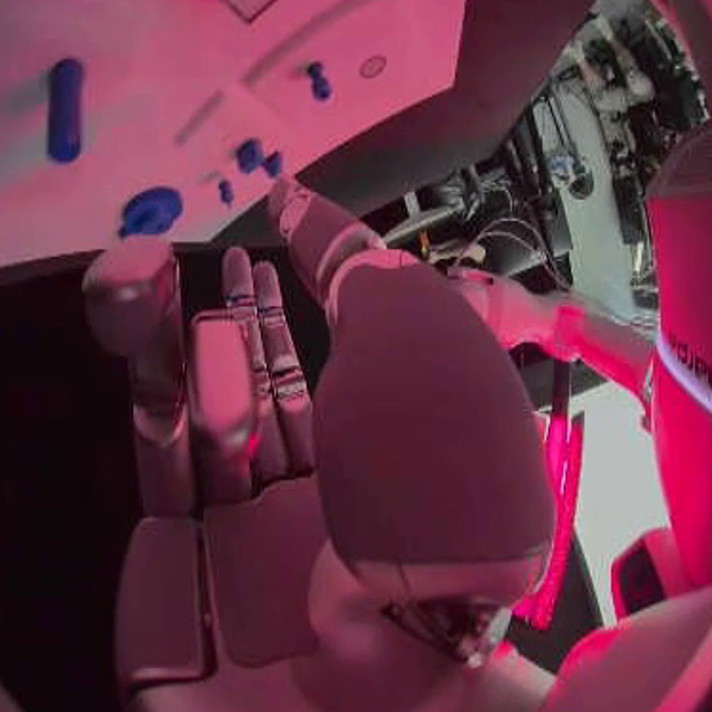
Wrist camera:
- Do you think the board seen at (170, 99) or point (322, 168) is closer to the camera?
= board seen at (170, 99)
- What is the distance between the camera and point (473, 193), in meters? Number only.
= 1.20
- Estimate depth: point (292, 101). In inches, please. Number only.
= 6
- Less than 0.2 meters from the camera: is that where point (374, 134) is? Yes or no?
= No
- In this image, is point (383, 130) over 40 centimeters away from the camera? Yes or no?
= No
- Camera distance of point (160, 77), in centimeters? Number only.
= 8
